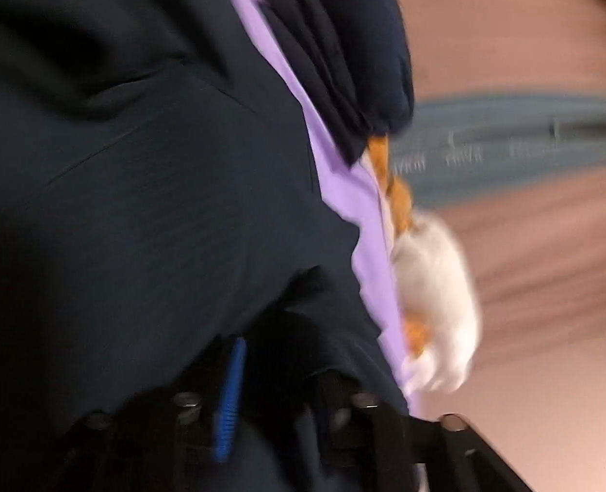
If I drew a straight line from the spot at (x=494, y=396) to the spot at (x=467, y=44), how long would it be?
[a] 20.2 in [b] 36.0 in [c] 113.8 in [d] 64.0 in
[d] 64.0 in
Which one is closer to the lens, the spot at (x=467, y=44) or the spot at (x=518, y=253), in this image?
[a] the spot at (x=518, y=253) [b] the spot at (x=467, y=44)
[b] the spot at (x=467, y=44)
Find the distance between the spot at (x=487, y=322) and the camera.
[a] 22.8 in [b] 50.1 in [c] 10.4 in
[b] 50.1 in
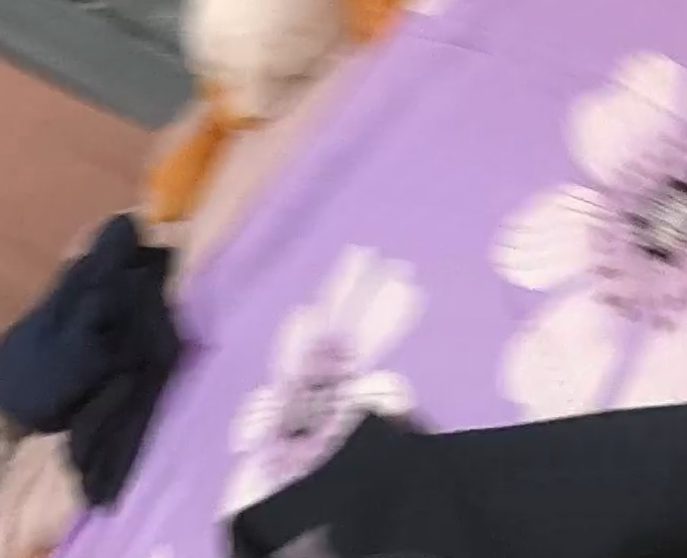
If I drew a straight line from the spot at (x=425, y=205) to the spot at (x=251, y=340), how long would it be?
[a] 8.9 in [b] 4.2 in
[a] 8.9 in
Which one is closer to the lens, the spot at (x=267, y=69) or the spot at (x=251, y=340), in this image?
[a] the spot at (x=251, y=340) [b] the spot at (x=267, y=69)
[a] the spot at (x=251, y=340)
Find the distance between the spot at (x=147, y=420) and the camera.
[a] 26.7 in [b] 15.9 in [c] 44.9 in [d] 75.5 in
[a] 26.7 in
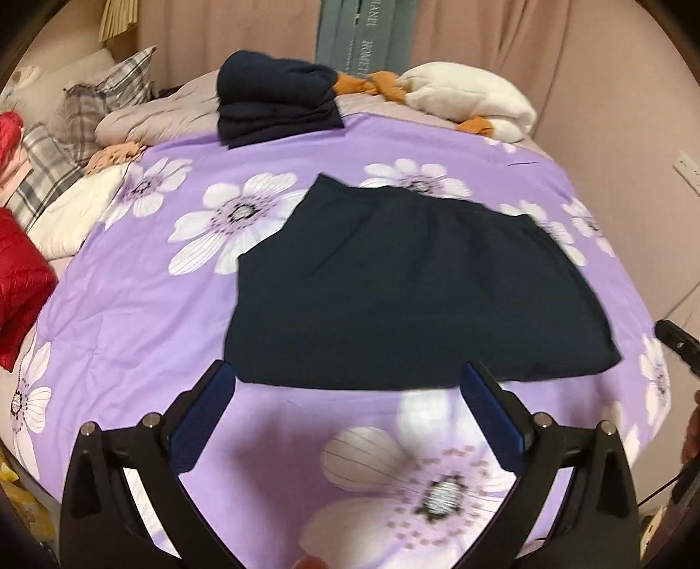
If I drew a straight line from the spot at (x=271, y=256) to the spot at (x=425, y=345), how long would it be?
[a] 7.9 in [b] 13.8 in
[a] 7.9 in
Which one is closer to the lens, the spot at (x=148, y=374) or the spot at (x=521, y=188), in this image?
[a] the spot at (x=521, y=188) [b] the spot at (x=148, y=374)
[b] the spot at (x=148, y=374)
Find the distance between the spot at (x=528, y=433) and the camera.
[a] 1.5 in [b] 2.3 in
[b] 2.3 in
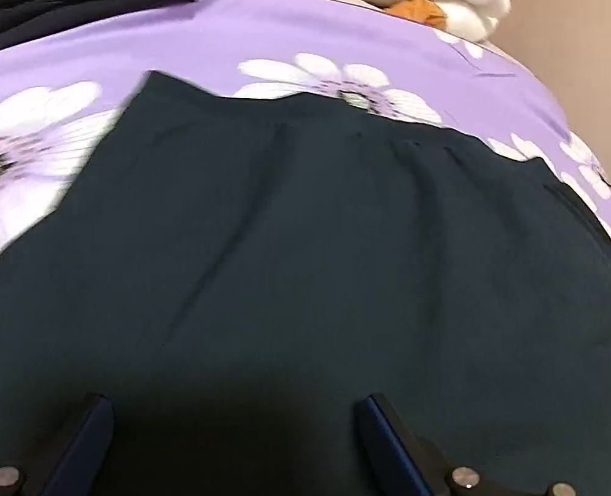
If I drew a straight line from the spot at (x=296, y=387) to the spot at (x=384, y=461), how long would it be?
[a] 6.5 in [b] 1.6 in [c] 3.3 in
[b] 1.6 in
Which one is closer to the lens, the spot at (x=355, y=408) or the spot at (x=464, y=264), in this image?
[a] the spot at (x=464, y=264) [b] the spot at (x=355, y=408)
[b] the spot at (x=355, y=408)
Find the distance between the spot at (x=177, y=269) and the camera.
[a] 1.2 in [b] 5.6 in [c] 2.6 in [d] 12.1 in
[b] 5.6 in
